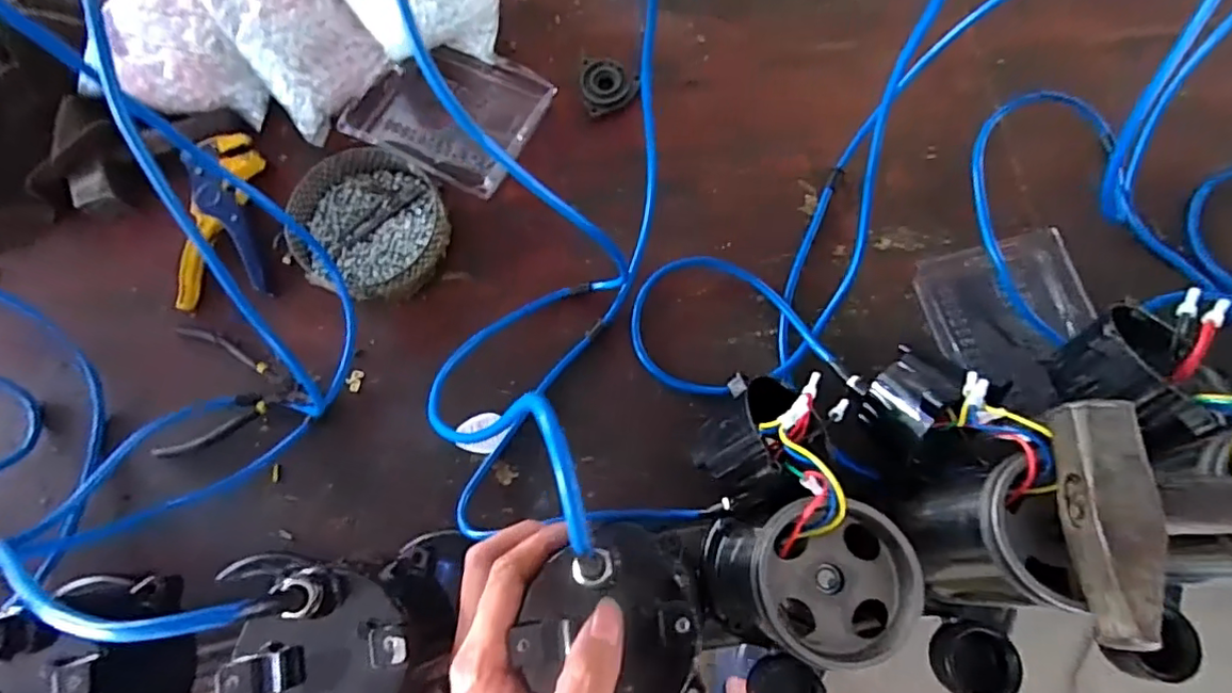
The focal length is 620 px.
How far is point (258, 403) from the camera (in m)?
0.54
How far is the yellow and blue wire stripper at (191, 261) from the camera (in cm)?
59.1
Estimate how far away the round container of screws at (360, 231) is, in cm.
58.7
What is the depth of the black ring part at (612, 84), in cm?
63.7
